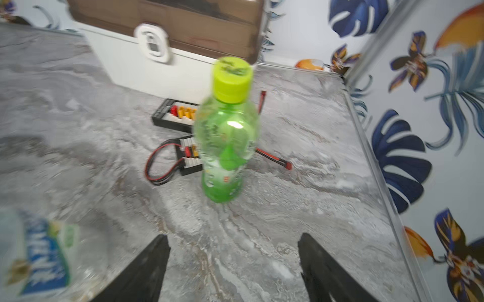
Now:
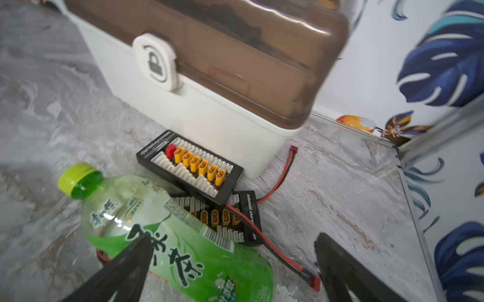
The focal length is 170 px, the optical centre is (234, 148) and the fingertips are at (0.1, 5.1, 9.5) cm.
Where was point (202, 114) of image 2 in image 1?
[192, 75]
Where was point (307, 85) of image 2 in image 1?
[253, 34]
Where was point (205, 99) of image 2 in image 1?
[192, 61]
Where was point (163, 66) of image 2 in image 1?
[160, 44]
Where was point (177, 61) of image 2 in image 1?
[169, 38]
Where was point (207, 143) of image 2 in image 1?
[198, 99]
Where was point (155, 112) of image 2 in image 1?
[154, 87]
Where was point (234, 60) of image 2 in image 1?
[205, 28]
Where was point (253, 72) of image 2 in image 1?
[219, 34]
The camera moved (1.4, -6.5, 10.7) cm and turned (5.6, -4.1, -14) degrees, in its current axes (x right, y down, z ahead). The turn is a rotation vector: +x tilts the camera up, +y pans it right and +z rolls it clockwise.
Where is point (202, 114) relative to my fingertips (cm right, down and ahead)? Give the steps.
Match in image 1: (192, 75)
Lens distortion: small, but non-square pixels can throw off triangulation
Depth ≈ 21.6 cm
Right of the camera ≈ -4.1 cm
Down from the camera ≈ -4.0 cm
From the fingertips = (right, down, depth) − fingertips = (-4.1, -4.0, 21.6) − (0.1, 5.1, 9.5) = (-4.2, -9.1, 12.1) cm
If I closed now, would that point be between the fingertips? no
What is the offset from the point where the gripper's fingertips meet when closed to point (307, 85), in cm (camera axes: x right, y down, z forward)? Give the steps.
Match in image 1: (253, 34)
Lens distortion: small, but non-square pixels can throw off triangulation
Depth ≈ 14.3 cm
Right of the camera ≈ 6.2 cm
Down from the camera ≈ -4.9 cm
From the fingertips = (right, down, depth) − fingertips = (6.2, -4.9, 14.3) − (0.1, 5.1, 9.5) = (6.1, -10.0, 4.8) cm
If I closed now, would that point be between the fingertips? no
